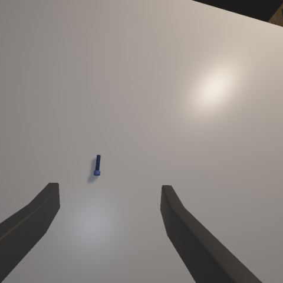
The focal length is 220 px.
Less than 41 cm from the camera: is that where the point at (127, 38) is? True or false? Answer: True
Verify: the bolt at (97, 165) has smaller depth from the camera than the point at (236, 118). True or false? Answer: True
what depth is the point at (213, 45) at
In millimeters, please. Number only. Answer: 315
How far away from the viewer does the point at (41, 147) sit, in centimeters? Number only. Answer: 20.2
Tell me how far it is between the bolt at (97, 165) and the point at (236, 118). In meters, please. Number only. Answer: 0.176
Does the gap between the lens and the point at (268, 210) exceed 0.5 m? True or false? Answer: False
